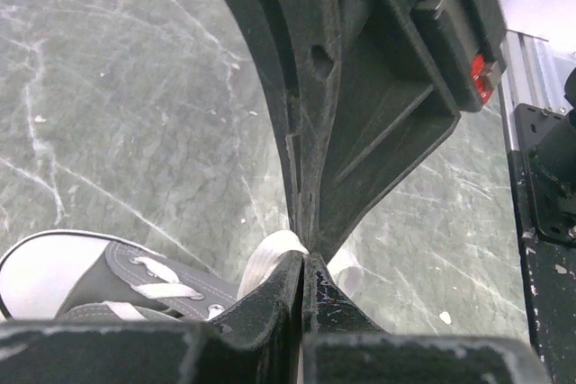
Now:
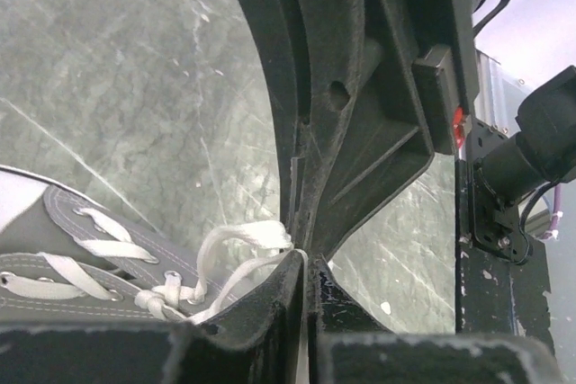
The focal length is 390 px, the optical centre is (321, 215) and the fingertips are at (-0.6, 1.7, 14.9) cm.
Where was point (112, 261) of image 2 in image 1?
[162, 301]
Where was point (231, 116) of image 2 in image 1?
[268, 151]
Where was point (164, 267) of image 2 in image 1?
[208, 302]
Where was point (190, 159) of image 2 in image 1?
[233, 198]
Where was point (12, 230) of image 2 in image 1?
[82, 285]
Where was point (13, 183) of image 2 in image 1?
[81, 244]
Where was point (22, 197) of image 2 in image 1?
[88, 255]
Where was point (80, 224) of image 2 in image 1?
[135, 272]
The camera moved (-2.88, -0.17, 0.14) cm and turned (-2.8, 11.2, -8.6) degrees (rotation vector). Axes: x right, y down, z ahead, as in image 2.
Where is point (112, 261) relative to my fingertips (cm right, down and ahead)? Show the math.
In image 1: (162, 301)
Lens distortion: small
Without the rotation = (162, 301) rotated by (2.8, -11.2, 8.6) degrees = (55, 256)
Shift in x = 55 - 112 = -57 px
Pixels from centre = 55 - 321 = -266 px
Depth = (focal length * move right - pixels from centre * move ahead) / shift = (390 * (-2.88) - (-266) * 0.14) / (-57) = (-1123.2 - (-37.24)) / (-57) = -1085.96 / (-57) = 19.1 cm
Right of the camera = (x - centre x) * depth / focal length = (112 - 321) * 19.1 / 390 = -10.2 cm
Down from the camera = (y - centre y) * depth / focal length = (261 - 215) * 19.1 / 390 = 2.3 cm
From the fingertips = (right, down, depth) - fingertips = (-10.2, 2.3, 19.1) - (-0.6, 1.7, 14.9) = (-9.6, 0.6, 4.2) cm
Between the fingers? no
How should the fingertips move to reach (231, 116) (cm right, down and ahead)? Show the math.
In image 1: (268, 151)
Lens distortion: small
Without the rotation = (268, 151) rotated by (2.8, -11.2, 8.6) degrees = (199, 114)
Shift in x = 199 - 231 = -32 px
Pixels from centre = 199 - 321 = -122 px
Depth = (focal length * move right - pixels from centre * move ahead) / shift = (390 * (-2.88) - (-122) * 0.14) / (-32) = (-1123.2 - (-17.08)) / (-32) = -1106.12 / (-32) = 34.6 cm
Right of the camera = (x - centre x) * depth / focal length = (231 - 321) * 34.6 / 390 = -8.0 cm
Down from the camera = (y - centre y) * depth / focal length = (116 - 215) * 34.6 / 390 = -8.8 cm
From the fingertips = (right, down, depth) - fingertips = (-8.0, -8.8, 34.6) - (-0.6, 1.7, 14.9) = (-7.4, -10.5, 19.7) cm
Between the fingers? no
